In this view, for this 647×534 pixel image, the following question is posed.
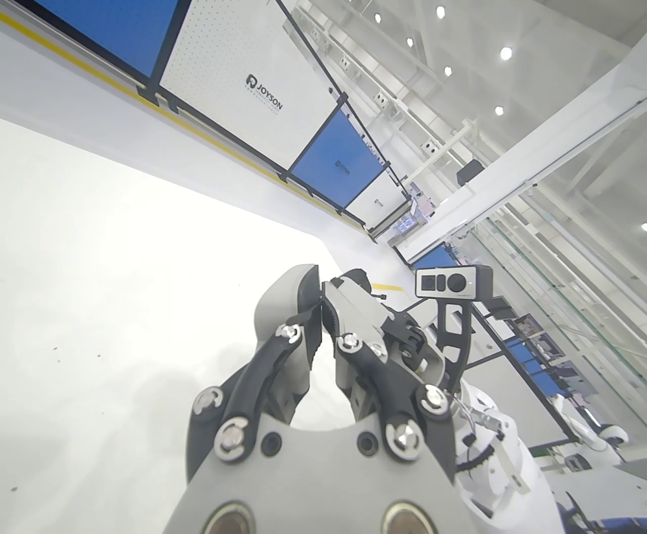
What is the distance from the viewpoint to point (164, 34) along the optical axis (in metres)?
1.200

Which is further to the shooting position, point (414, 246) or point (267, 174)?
point (414, 246)

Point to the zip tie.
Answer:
[306,316]

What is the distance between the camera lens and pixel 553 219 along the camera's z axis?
135.44 inches

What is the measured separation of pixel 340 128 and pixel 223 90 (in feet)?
3.202

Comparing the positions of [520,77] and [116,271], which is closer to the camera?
[116,271]

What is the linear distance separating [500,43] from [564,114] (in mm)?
1513

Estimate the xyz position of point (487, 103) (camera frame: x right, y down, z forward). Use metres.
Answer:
(2.576, -2.676, 3.402)

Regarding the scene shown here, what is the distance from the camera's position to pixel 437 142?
394.7 centimetres

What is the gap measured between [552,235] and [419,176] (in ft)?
7.614

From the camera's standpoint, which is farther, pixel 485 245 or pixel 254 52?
pixel 485 245

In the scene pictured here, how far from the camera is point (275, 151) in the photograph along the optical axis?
201.5 centimetres

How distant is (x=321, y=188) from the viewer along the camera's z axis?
2546 millimetres

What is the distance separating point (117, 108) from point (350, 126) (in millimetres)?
1653

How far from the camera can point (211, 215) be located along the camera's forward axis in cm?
42.7

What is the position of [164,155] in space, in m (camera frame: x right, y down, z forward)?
(-0.854, -0.688, 1.268)

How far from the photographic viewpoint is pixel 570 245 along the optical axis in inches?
136.75

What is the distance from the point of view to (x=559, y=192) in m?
3.308
